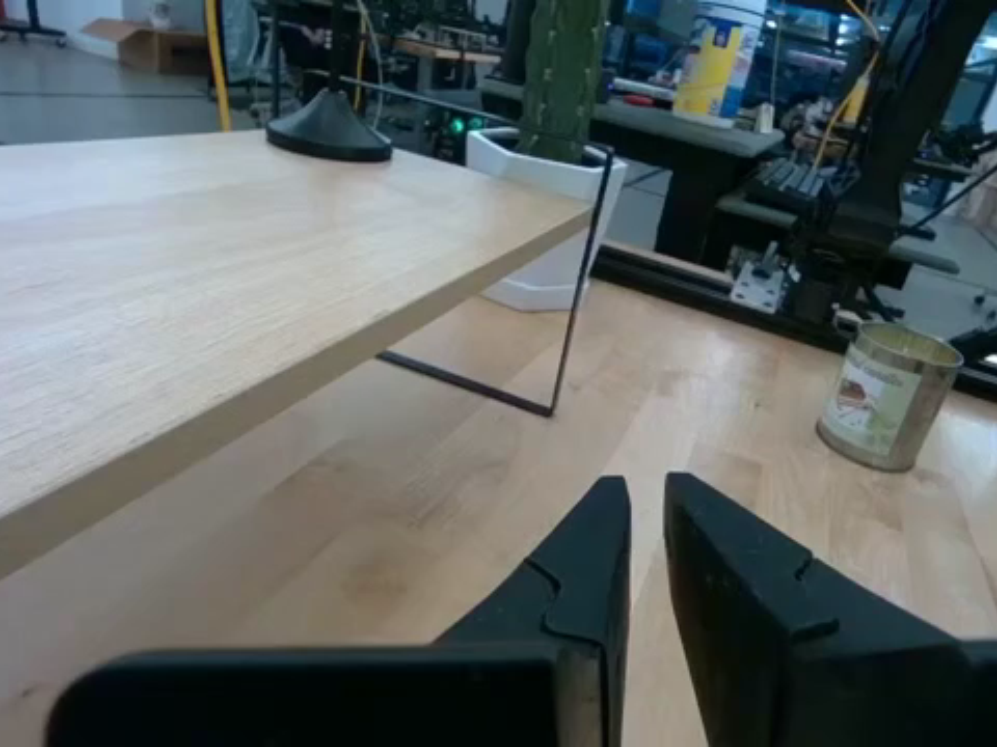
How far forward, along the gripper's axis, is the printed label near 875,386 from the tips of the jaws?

~34.9 centimetres

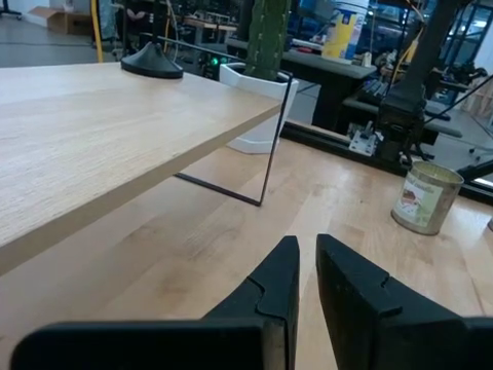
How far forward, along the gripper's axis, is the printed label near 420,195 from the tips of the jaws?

~34.7 centimetres

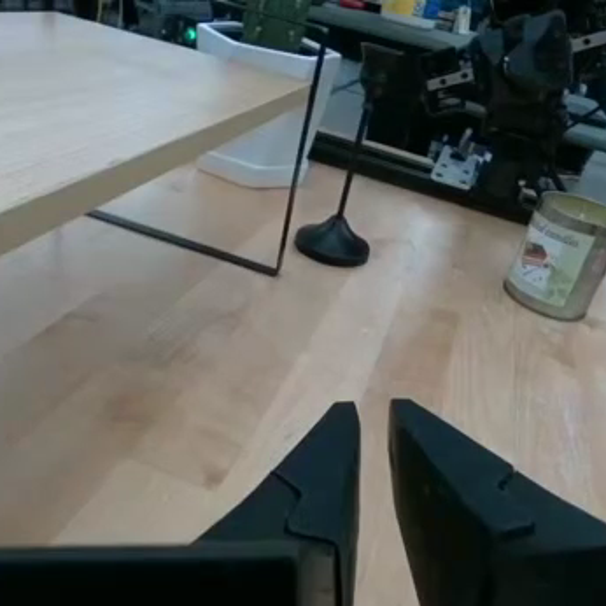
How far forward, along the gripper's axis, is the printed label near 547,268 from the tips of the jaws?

~36.6 centimetres

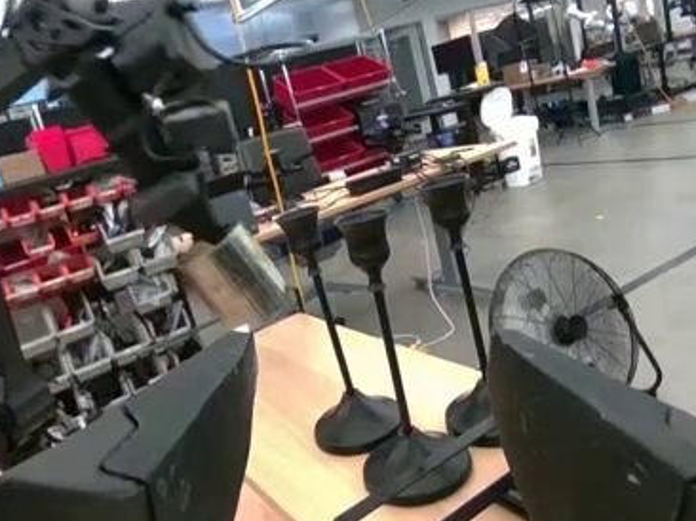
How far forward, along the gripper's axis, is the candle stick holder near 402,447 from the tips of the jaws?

~22.1 centimetres

